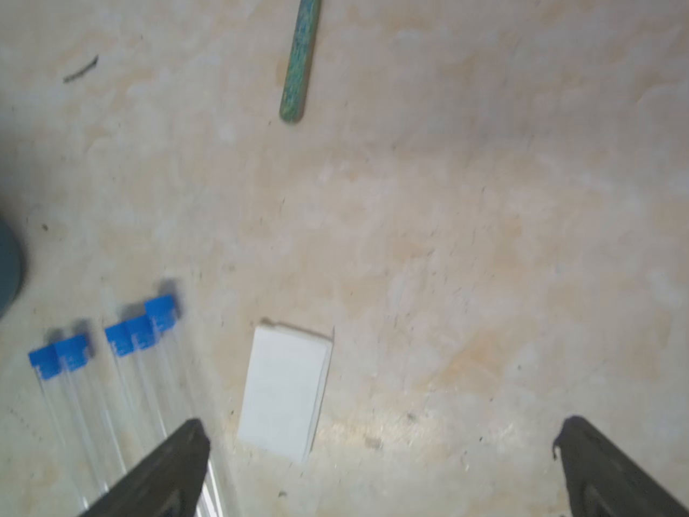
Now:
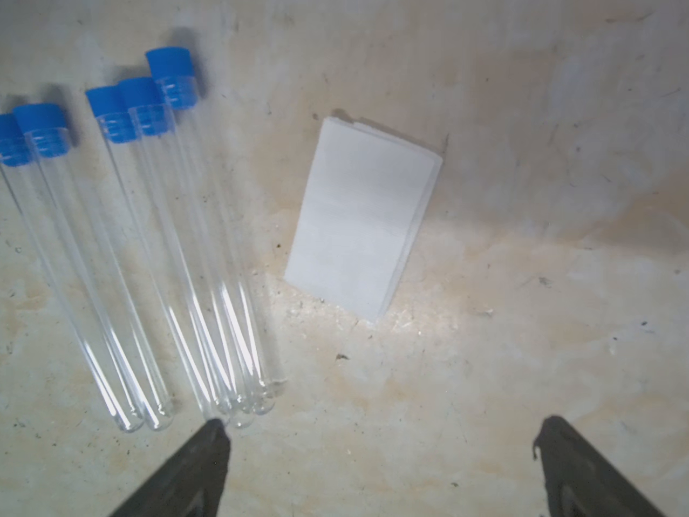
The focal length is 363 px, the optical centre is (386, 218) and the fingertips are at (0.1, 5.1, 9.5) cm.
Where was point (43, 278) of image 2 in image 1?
[58, 459]
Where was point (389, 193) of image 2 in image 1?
[301, 371]
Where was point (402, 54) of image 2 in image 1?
[300, 283]
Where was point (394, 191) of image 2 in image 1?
[303, 369]
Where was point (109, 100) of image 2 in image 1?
[118, 332]
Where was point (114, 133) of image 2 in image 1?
[120, 350]
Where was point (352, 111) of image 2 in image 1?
[274, 318]
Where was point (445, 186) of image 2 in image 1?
[336, 360]
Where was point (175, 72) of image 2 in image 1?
[161, 311]
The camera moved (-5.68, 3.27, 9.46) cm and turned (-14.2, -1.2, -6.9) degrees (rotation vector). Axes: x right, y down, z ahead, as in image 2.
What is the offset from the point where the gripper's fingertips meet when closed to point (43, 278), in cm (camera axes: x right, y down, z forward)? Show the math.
Match in image 1: (58, 459)
Lens distortion: small, but non-square pixels can throw off triangulation
Estimated depth ≈ 19.3 cm
Right of the camera ≈ -18.3 cm
Down from the camera ≈ 2.9 cm
Offset = (right, down, depth) - fingertips = (-18.3, 2.9, 19.3) - (0.1, 5.1, 9.5) = (-18.4, -2.2, 9.8) cm
Would the fingertips close on that exact spot? no
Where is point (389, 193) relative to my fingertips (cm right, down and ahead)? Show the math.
Match in image 1: (301, 371)
Lens distortion: small
Without the rotation = (301, 371) rotated by (14.2, 1.2, 6.9) degrees = (303, 263)
Disparity in x = 303 - 389 = -86 px
Pixels from centre = 303 - 386 = -83 px
Depth = (focal length · move right - pixels from centre · move ahead) / disparity = (363 · (-5.68) - (-83) · 9.46) / (-86) = (-2061.84 - (-785.18)) / (-86) = -1276.66 / (-86) = 14.8 cm
Right of the camera = (x - centre x) · depth / focal length = (389 - 386) · 14.8 / 363 = 0.1 cm
Down from the camera = (y - centre y) · depth / focal length = (193 - 218) · 14.8 / 363 = -1.0 cm
Offset = (right, down, depth) - fingertips = (0.1, -1.0, 14.8) - (0.1, 5.1, 9.5) = (0.0, -6.1, 5.3) cm
Would the fingertips close on that exact spot? no
